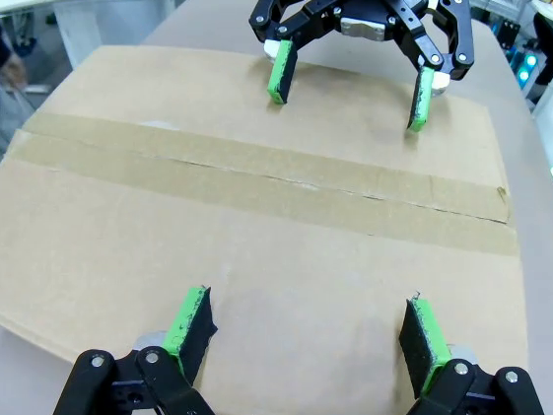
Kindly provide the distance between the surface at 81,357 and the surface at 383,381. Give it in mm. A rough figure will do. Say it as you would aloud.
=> One hundred eleven millimetres
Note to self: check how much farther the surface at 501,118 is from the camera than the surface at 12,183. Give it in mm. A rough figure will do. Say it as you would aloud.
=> Two hundred eleven millimetres
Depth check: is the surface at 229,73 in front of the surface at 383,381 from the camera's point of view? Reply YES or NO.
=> NO
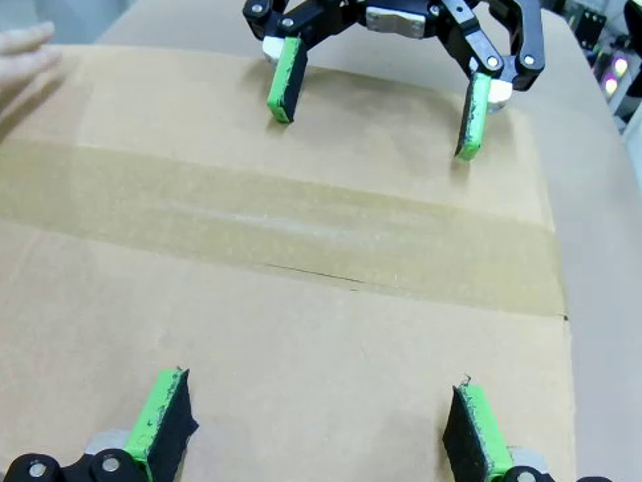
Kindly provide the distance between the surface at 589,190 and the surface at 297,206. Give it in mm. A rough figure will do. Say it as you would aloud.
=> Three hundred eighteen millimetres
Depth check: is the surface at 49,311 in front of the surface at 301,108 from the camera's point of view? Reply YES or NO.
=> YES
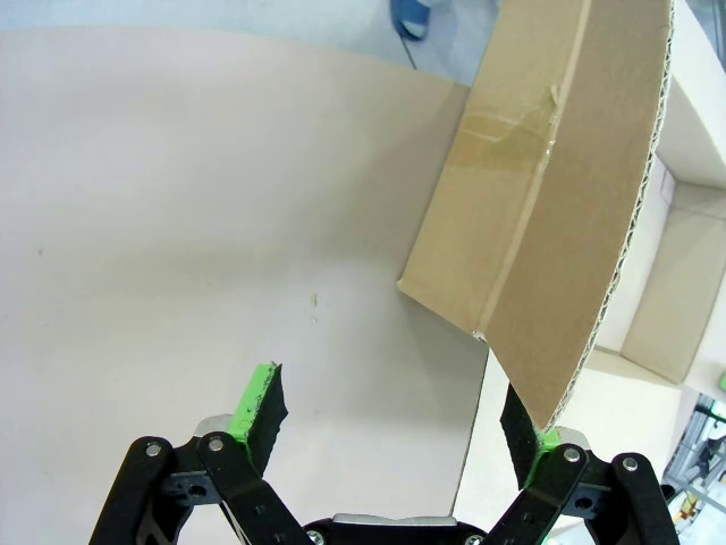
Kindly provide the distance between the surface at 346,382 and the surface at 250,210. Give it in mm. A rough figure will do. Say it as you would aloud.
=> One hundred forty-six millimetres
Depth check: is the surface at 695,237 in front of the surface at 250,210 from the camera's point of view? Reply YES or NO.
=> NO
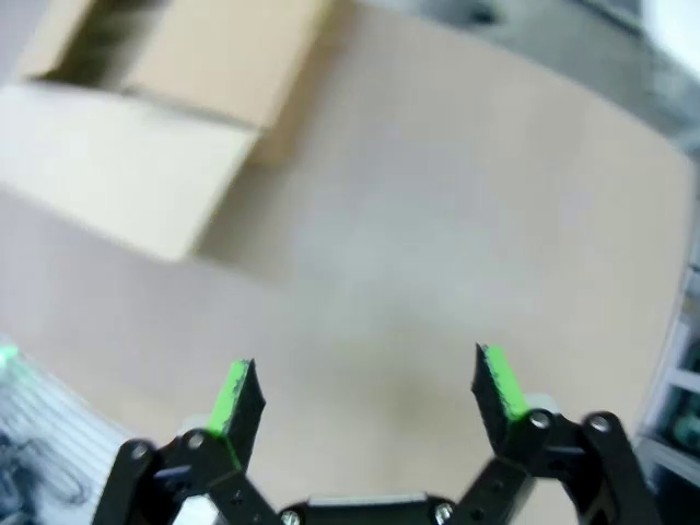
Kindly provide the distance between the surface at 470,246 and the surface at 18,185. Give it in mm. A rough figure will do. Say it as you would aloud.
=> Four hundred fifty-three millimetres
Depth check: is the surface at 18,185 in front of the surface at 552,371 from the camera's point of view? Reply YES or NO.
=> YES
